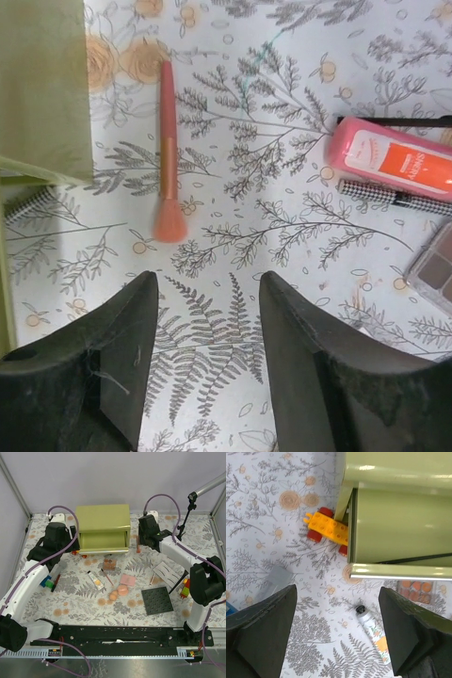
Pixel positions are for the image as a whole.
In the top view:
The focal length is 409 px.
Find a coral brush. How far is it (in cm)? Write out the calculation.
Pixel: (168, 151)
Edge pixels: (170, 62), (170, 243)
Size in the image = 243 - 62 = 181 px
True size: about 11.8 cm
Distance = focal length * true size / size in the image = 409 * 11.8 / 181 = 26.7 cm
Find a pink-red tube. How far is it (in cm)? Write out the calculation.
Pixel: (405, 165)
Edge pixels: (422, 195), (438, 143)
Size in the image = sqrt((438 - 422)^2 + (195 - 143)^2) = 54 px
True size: about 3.1 cm
Distance = focal length * true size / size in the image = 409 * 3.1 / 54 = 23.5 cm
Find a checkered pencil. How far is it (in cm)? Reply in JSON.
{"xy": [432, 206], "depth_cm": 26.3}
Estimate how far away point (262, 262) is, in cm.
27.4
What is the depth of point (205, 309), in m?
0.275
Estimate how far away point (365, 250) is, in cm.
27.3
